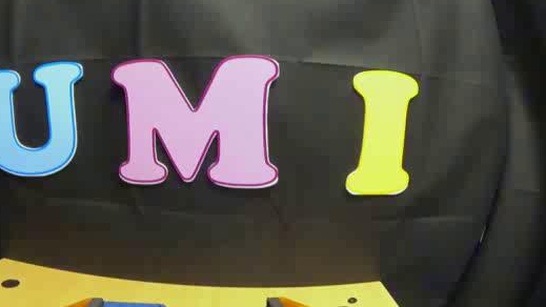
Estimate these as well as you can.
From where the picture was taken, point (x=327, y=247) is about 80.1 centimetres away.
The direct distance between point (x=202, y=167) and point (x=156, y=257) works out to 29.8 centimetres.
The depth at point (x=132, y=200) is 72.7 centimetres.
From the lens, point (x=202, y=167) is about 71.4 centimetres away.
The distance from the camera to point (x=75, y=220) is 72.5 centimetres.
